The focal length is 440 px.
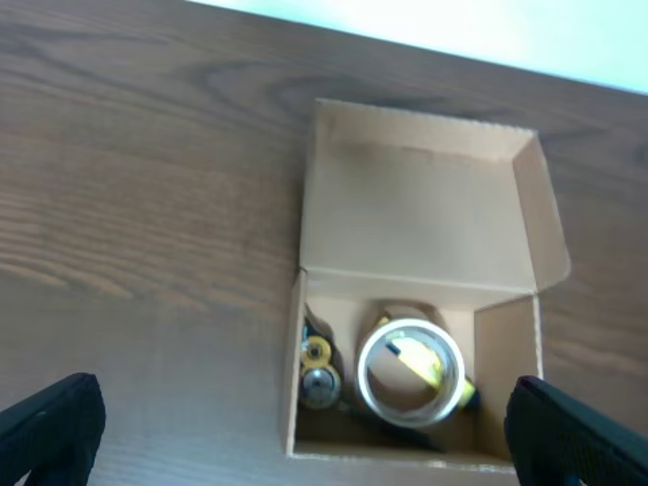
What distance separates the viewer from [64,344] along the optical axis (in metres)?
0.382

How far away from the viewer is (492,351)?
404mm

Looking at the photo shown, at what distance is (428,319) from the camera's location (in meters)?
0.441

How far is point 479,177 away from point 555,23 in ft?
0.805

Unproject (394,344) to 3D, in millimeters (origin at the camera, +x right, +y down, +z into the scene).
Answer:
(66, 95, 413)

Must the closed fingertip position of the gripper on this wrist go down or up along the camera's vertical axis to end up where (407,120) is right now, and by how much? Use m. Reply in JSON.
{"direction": "up", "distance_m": 0.139}

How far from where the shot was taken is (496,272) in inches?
14.26

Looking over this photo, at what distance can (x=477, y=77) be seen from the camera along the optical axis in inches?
21.29

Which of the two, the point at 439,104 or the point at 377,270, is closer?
the point at 377,270

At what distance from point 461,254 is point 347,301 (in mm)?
123

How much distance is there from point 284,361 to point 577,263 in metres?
0.335

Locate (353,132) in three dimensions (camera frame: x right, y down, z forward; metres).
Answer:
(0.025, -0.096, 0.386)

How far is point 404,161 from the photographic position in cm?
39.0

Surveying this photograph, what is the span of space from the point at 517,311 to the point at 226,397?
265mm

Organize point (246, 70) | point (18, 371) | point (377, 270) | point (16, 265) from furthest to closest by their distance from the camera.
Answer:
point (246, 70) > point (16, 265) > point (18, 371) > point (377, 270)

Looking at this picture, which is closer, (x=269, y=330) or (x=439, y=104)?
(x=269, y=330)

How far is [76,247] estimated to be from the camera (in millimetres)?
407

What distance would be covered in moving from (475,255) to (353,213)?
106mm

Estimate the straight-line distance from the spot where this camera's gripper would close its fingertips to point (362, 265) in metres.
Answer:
0.254

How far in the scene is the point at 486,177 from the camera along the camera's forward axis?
39.7 cm

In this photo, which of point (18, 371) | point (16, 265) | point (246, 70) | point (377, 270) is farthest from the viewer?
point (246, 70)

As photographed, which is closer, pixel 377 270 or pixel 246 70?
pixel 377 270

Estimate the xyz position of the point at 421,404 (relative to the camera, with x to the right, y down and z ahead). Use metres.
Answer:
(0.091, 0.151, 0.415)

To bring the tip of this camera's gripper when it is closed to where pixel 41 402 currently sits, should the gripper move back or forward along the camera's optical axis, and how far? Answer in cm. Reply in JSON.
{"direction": "back", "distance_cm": 2.1}

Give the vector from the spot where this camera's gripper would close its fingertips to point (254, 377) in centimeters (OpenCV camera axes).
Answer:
(-5.9, 9.0, 30.7)

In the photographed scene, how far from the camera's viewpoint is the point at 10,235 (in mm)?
400

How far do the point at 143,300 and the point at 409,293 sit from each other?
0.245m
